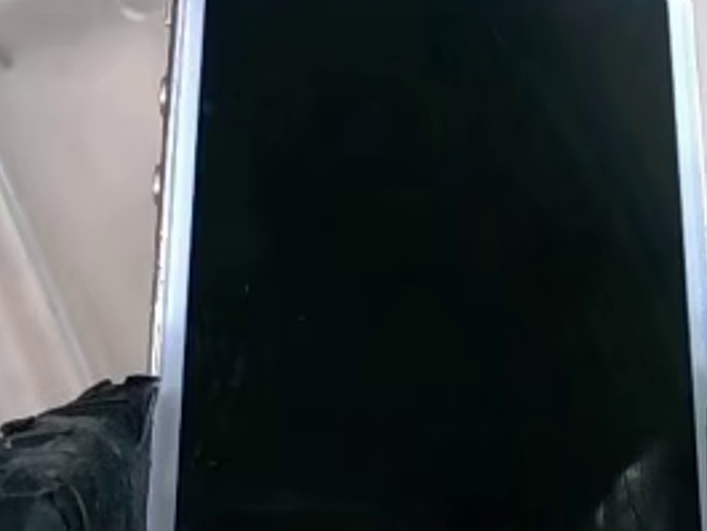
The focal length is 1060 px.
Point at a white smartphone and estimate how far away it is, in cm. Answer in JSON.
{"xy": [428, 422], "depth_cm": 10.0}
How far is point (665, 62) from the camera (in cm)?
11.3
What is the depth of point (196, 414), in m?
0.099
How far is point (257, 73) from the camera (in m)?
0.111
